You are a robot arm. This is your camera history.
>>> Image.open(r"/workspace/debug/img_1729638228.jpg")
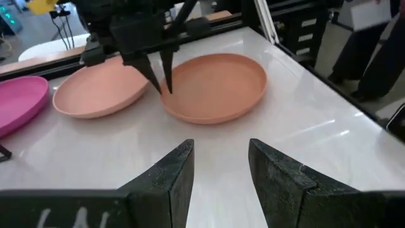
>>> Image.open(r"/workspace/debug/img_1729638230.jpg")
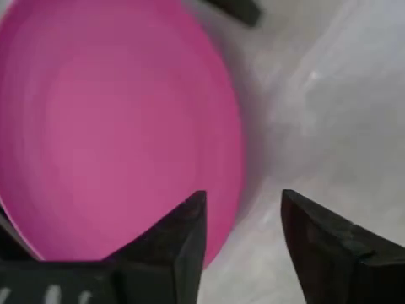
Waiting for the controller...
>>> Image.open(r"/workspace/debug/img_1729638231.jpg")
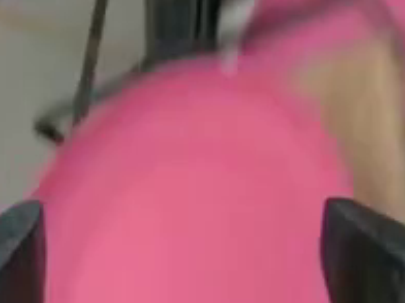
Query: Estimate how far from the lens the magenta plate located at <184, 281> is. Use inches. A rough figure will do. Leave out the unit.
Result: 12
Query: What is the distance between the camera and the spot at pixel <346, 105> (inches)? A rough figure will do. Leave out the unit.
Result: 12
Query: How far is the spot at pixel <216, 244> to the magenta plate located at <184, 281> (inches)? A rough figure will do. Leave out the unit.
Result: 1
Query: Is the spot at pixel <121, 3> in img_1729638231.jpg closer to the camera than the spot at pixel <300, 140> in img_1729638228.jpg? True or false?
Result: False.
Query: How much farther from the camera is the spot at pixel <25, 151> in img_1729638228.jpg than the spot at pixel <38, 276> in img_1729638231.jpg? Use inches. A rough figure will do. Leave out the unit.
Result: 9
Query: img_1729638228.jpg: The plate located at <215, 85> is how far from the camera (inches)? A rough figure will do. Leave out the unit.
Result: 15
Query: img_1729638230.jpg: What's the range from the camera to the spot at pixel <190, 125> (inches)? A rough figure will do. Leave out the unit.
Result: 7
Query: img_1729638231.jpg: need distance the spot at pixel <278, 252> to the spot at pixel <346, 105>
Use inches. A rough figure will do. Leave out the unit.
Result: 3
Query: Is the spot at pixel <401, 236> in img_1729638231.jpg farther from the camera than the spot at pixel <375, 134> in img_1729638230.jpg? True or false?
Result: False.
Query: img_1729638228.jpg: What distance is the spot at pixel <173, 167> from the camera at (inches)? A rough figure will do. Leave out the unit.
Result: 3
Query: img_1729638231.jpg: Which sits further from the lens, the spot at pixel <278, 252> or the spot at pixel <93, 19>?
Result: spot at pixel <93, 19>
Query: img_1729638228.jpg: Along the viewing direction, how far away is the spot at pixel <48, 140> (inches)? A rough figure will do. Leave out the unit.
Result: 13
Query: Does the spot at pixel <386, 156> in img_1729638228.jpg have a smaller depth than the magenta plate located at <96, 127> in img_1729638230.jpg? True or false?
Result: False.
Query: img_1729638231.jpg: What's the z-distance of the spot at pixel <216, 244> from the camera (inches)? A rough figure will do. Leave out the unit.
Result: 12
